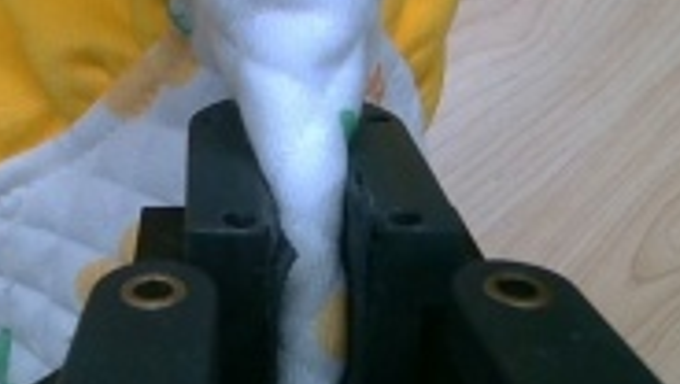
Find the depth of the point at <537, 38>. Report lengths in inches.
Approximately 13.4 in.
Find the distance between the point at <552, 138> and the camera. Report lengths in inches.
Approximately 12.9 in.
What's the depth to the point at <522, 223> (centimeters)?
Approximately 31.6 cm.
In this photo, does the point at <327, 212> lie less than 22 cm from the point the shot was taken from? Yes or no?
Yes.
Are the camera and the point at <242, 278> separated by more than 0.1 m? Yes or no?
No.
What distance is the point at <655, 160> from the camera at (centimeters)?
Approximately 33.1 cm.
